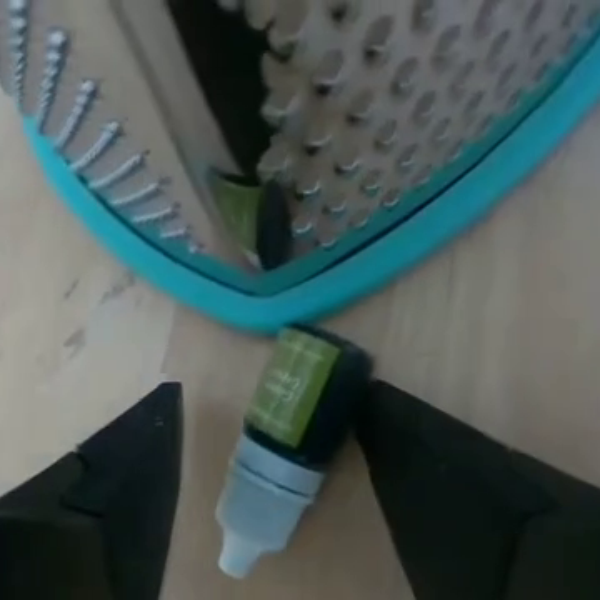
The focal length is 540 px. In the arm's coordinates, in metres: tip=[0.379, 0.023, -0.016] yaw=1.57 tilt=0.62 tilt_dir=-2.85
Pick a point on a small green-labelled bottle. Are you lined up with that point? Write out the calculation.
Small green-labelled bottle: at (310, 392)
Going straight down, the gripper lands at: (270, 399)
Gap right in the image ≈ 0.009 m
Gap up in the image ≈ 0.000 m
Image right, in the arm's axes = (cos(yaw), sin(yaw)) = (cos(1.57), sin(1.57)) = (0.001, 1.000)
Image up, in the arm's axes = (-sin(yaw), cos(yaw)) = (-1.000, 0.001)
Move = gap right × image right + gap up × image up = 0.009 × (0.001, 1.000) + 0.000 × (-1.000, 0.001) = (0.000, 0.009) m
Target = tip + move = (0.379, 0.023) + (0.000, 0.009) = (0.379, 0.032) m
Length of the move = √(0.000² + 0.009²) = 0.009 m
Lined up (within 0.02 m)? 0.009 < 0.02, so yes
